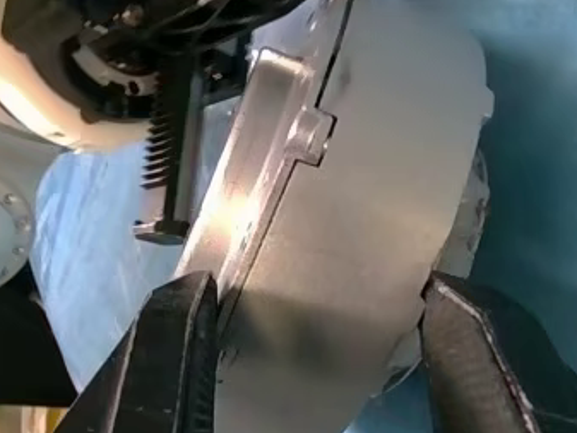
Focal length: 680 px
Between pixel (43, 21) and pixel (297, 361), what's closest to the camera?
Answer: Pixel (297, 361)
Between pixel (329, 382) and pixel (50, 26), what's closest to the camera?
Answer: Pixel (329, 382)
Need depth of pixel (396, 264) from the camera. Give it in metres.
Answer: 0.094 meters
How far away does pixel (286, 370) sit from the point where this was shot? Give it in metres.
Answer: 0.097 meters
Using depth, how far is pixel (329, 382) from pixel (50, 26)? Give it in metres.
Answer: 0.098 meters
